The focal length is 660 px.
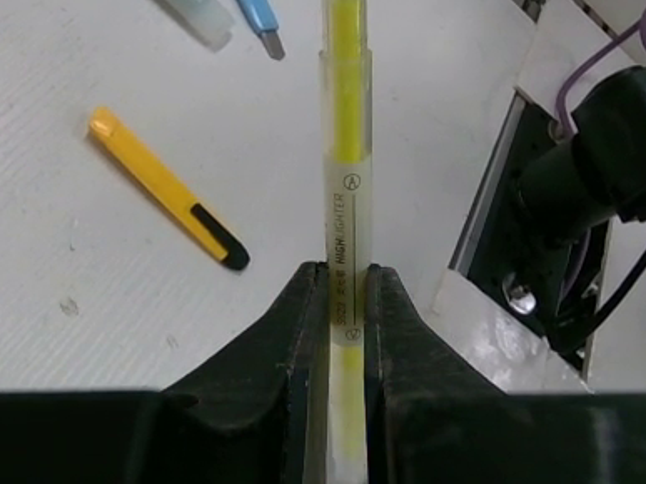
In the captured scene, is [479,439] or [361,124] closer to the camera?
[479,439]

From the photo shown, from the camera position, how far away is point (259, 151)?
367mm

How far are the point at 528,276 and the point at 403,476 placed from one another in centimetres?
43.0

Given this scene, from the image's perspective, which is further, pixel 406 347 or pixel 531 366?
pixel 531 366

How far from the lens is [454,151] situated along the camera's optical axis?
1.501 feet

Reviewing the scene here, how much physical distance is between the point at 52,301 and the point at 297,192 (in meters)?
0.14

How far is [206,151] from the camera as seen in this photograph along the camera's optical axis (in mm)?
349

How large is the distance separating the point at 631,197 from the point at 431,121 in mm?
149

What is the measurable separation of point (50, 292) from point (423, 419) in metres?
0.28

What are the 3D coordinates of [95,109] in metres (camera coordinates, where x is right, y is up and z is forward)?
(-0.110, 0.065, 0.325)

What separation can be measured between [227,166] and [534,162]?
22.1cm

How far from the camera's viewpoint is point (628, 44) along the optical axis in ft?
2.17

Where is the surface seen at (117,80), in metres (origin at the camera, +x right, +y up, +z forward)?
(-0.104, 0.082, 0.337)

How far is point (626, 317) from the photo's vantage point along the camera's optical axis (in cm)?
48.7

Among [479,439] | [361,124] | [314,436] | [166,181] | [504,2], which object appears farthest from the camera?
[504,2]

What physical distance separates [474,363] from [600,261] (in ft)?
0.58

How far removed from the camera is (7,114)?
302mm

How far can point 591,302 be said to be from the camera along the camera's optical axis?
471 mm

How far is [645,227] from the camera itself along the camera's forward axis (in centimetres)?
55.2

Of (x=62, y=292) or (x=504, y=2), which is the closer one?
(x=62, y=292)

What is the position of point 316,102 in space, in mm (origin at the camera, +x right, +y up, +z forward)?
(-4, 87, 404)

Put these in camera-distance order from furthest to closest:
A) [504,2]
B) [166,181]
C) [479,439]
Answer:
1. [504,2]
2. [166,181]
3. [479,439]

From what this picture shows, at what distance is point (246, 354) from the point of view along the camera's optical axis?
0.308ft
